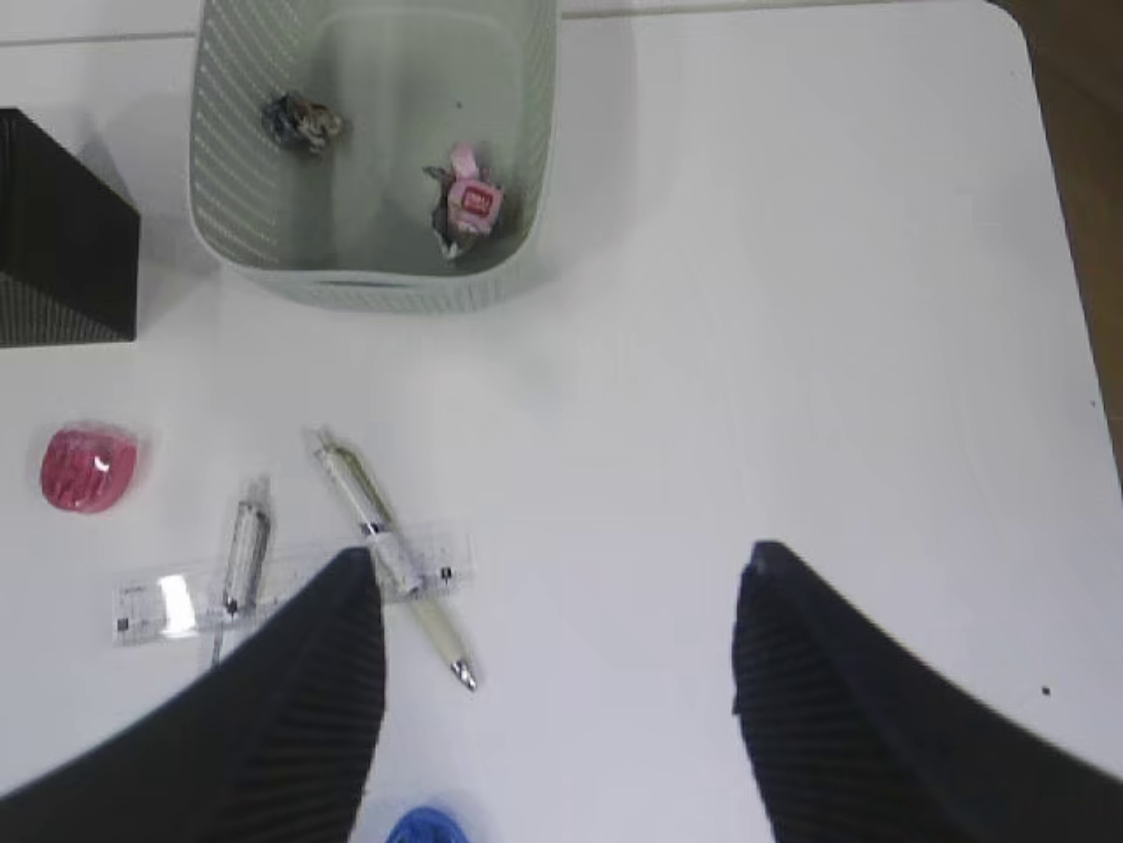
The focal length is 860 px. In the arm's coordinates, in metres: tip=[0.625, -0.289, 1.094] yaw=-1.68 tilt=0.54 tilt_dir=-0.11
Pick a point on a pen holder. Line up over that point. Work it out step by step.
Pen holder: at (67, 229)
Where the gripper would land: (545, 512)
Gap right in the image ≈ -0.208 m
Gap up in the image ≈ 0.127 m
Image right, in the arm's axes = (cos(yaw), sin(yaw)) = (cos(-1.68), sin(-1.68)) = (-0.109, -0.994)
Image up, in the arm's axes = (-sin(yaw), cos(yaw)) = (0.994, -0.109)
Move = gap right * image right + gap up * image up = -0.208 * (-0.109, -0.994) + 0.127 * (0.994, -0.109) = (0.149, 0.193) m
Goal = tip + move = (0.625, -0.289) + (0.149, 0.193) = (0.774, -0.096) m
Distance to move = sqrt(0.149^2 + 0.193^2) = 0.244 m
Lined up before moving (within 0.02 m)? 0.244 >= 0.02, so no
